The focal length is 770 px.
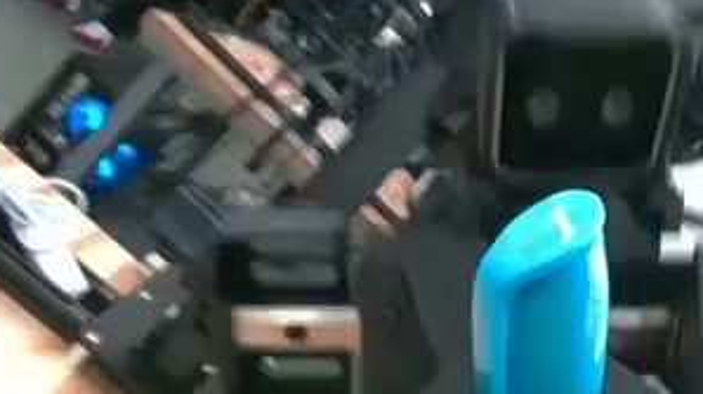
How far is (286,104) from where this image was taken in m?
2.029

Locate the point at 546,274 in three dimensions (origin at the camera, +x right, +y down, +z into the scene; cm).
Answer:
(2.0, 0.8, 7.6)

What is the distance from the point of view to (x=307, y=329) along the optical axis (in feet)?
0.638

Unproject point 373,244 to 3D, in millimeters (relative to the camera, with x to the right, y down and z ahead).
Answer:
(6, 11, 178)

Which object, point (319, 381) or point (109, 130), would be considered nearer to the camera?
point (319, 381)

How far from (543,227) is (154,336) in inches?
21.78

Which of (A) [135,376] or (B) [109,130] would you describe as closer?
(A) [135,376]

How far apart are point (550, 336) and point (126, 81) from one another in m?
2.667

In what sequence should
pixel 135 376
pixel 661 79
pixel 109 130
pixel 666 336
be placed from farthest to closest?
pixel 109 130
pixel 135 376
pixel 661 79
pixel 666 336

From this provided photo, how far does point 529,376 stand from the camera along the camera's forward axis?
79mm

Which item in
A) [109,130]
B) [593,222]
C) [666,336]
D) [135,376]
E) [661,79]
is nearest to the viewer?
[593,222]

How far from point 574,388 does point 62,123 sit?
101.17 inches

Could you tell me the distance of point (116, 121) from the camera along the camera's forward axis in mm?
2058

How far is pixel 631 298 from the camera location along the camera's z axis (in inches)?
6.49

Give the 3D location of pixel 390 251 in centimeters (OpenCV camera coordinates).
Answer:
(0.9, 1.2, 17.2)

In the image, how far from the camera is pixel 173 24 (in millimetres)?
1971

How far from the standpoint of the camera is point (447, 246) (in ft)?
0.579

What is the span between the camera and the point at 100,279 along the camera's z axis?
651 millimetres

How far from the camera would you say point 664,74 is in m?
0.180

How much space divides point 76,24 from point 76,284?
4196mm

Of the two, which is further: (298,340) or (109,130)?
(109,130)

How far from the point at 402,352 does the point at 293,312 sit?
0.046 m
